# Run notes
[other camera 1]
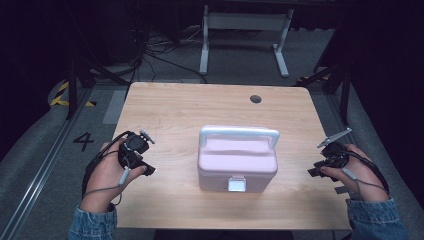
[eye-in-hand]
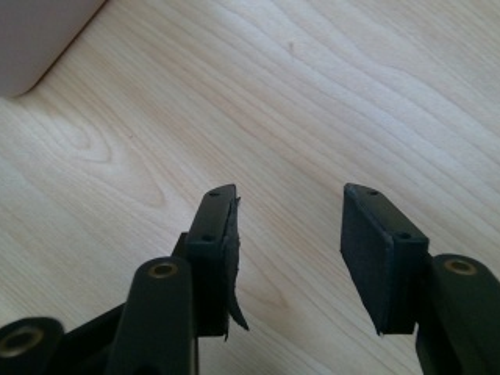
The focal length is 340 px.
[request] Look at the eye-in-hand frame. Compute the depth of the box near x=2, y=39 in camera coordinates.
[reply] 15.0 centimetres
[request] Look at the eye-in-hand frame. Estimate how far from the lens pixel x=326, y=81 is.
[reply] 17.0 centimetres
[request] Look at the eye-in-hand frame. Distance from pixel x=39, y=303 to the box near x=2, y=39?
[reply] 12.9 centimetres
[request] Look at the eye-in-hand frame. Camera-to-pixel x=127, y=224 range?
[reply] 17.7 centimetres
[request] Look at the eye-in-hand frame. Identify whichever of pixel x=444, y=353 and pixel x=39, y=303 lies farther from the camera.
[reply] Pixel x=39, y=303
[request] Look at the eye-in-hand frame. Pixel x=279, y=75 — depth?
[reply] 17.2 centimetres
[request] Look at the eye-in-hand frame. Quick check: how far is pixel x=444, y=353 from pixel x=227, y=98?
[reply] 14.6 centimetres
